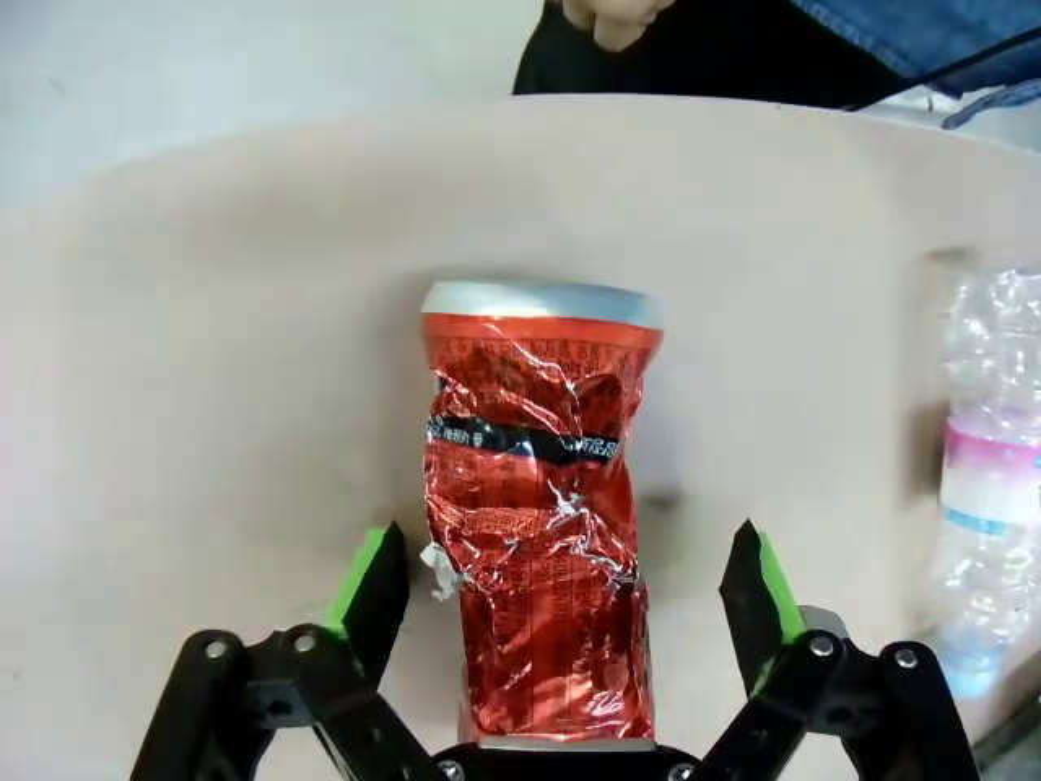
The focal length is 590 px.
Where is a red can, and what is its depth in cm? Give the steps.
Position in the image: (544, 536)
Edges: (426, 508), (634, 512)
Apparent size = √((634 - 426)² + (512 - 508)²) = 208 px
True size ≈ 4.4 cm
Distance from the camera = focal length · true size / apparent size = 590 · 4.4 / 208 = 12.5 cm
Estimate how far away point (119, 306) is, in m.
0.126
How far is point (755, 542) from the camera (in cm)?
12.5
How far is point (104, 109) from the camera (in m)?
0.771
